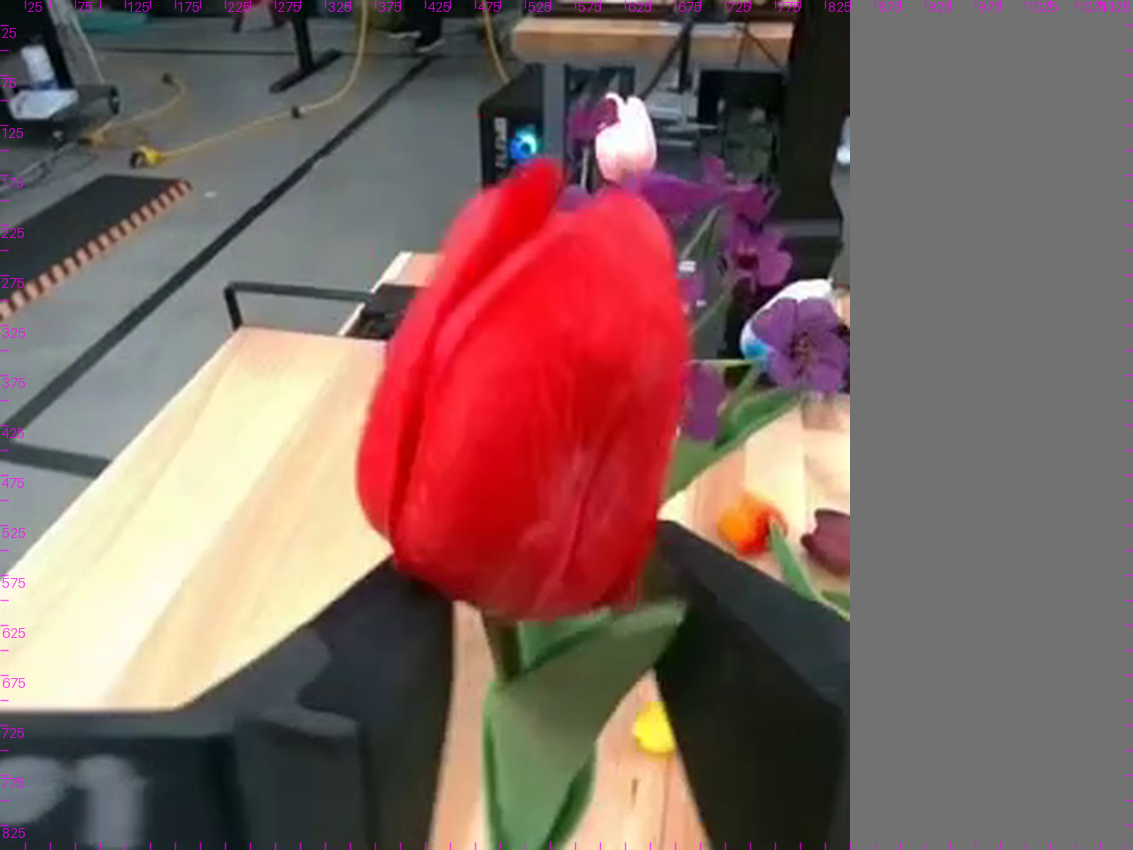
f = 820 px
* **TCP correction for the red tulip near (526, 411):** Left: 5 millimeters, then up: 29 millimeters
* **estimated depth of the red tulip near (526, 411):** 80 millimeters
